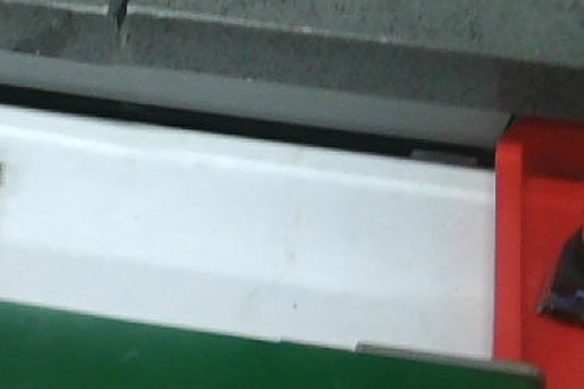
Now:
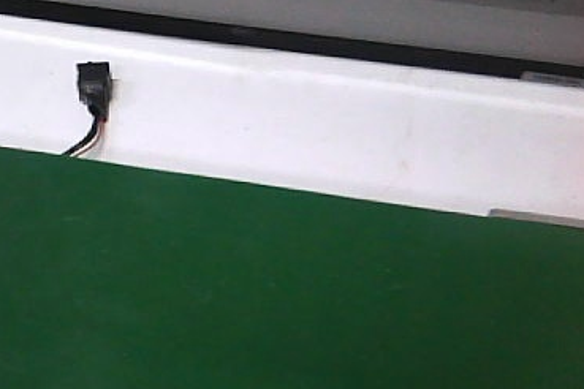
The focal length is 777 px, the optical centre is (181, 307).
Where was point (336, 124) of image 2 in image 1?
[226, 211]
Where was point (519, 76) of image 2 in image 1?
[409, 154]
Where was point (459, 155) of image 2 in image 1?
[347, 246]
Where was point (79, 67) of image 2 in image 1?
out of view
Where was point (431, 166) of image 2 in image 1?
[318, 258]
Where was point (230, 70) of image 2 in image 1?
[120, 151]
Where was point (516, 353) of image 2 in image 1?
out of view
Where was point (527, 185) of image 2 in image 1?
[412, 278]
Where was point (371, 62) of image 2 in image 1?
[262, 141]
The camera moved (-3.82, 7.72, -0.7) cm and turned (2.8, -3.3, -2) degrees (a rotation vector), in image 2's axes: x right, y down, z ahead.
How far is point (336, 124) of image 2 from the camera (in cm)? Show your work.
Same point in image 1: (226, 211)
Lens distortion: small
With the camera's turn undone = (226, 211) rotated by (-2.8, 3.3, 2) degrees = (273, 251)
Disparity in y = 251 - 124 = 127 px
Pixels from centre = 251 - 307 = -56 px
Depth = (focal length * move down - pixels from centre * move ahead) / disparity = (777 * 7.72 - (-56) * (-0.7)) / 127 = (5998.44 - 39.2) / 127 = 5959.24 / 127 = 46.9 cm
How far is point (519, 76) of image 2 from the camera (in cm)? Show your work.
Same point in image 1: (409, 154)
Lens distortion: small
With the camera's turn undone = (409, 154) rotated by (-2.8, 3.3, 2) degrees = (461, 199)
Disparity in y = 199 - 76 = 123 px
Pixels from centre = 199 - 307 = -108 px
Depth = (focal length * move down - pixels from centre * move ahead) / disparity = (777 * 7.72 - (-108) * (-0.7)) / 123 = (5998.44 - 75.6) / 123 = 5922.84 / 123 = 48.2 cm
